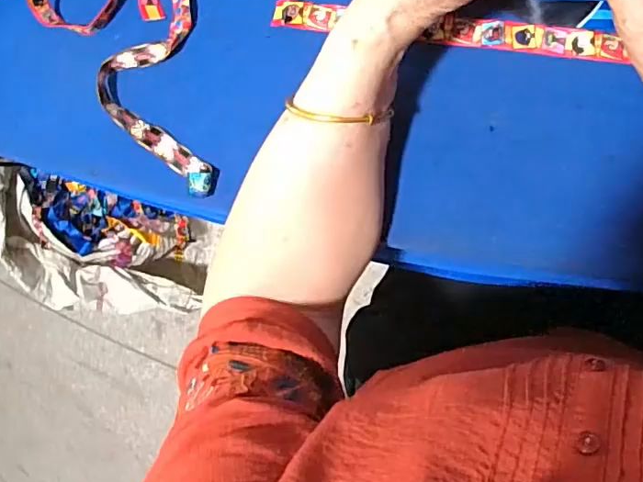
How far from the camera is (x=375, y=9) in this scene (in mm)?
292

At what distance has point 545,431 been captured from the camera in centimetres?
27.1

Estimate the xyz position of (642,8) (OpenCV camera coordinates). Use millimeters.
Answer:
(170, -122, 248)

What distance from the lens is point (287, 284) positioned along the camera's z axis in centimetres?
36.9

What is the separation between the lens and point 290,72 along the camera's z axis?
0.409m

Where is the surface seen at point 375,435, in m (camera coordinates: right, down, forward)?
(0.023, 0.099, 0.275)

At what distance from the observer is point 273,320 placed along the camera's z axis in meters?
0.354

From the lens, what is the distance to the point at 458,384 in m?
0.297

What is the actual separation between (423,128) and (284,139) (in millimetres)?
101

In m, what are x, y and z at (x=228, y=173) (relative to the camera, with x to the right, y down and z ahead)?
(-0.073, -0.050, 0.435)

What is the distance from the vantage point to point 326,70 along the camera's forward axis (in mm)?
320

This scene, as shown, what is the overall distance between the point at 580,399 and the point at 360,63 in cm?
22.9

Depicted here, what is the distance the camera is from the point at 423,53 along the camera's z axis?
1.231 feet

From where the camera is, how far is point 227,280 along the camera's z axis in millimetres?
385
